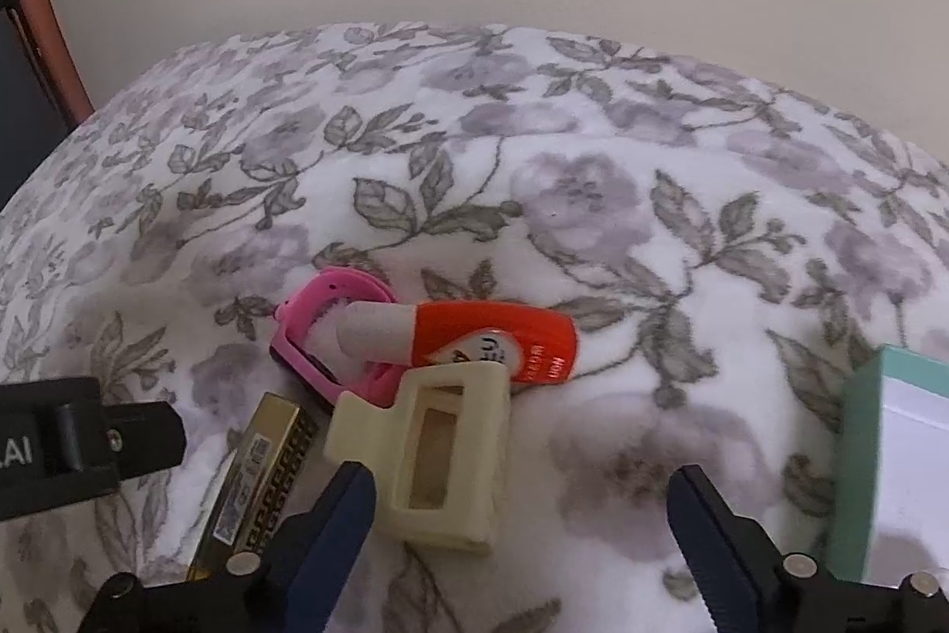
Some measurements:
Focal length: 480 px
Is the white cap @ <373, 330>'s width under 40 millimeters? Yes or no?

Yes.

